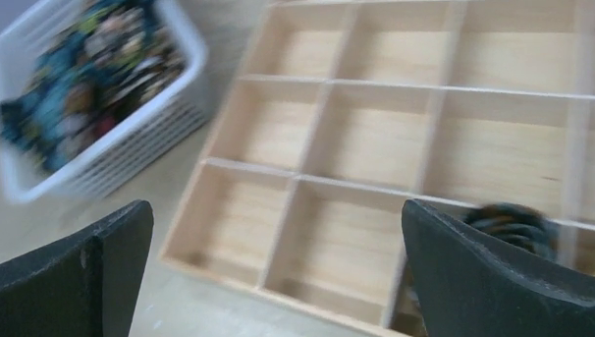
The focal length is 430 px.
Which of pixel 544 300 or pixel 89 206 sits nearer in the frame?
pixel 544 300

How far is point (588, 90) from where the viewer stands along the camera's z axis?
376 mm

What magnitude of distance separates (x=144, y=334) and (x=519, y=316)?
0.430 m

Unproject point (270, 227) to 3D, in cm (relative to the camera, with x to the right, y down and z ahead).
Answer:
(-2.8, 6.0, 43.5)

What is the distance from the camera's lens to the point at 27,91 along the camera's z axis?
21.32 inches

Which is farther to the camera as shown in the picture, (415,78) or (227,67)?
(227,67)

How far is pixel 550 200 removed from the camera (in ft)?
1.185

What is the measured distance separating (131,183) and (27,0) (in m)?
0.468

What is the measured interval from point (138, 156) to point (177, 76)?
0.105m

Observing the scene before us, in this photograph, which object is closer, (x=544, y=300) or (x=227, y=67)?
(x=544, y=300)

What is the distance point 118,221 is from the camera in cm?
11.8

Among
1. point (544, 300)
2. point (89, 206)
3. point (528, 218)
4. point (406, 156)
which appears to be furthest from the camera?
point (89, 206)

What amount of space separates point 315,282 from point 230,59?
32.7 centimetres

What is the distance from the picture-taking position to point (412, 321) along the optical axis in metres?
0.351

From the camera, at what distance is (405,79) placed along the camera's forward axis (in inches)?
17.95

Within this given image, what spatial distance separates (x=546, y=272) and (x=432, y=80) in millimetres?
387

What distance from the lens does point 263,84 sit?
1.593 feet

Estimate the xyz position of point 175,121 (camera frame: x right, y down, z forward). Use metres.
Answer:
(-0.141, -0.054, 0.485)

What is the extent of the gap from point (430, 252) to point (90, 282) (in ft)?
0.300

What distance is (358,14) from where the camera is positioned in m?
0.479

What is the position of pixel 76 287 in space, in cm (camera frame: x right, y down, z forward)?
(-5.0, 2.7, 9.3)

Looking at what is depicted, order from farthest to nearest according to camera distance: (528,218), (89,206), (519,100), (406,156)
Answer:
1. (89,206)
2. (406,156)
3. (519,100)
4. (528,218)

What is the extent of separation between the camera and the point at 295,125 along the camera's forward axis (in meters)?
0.482
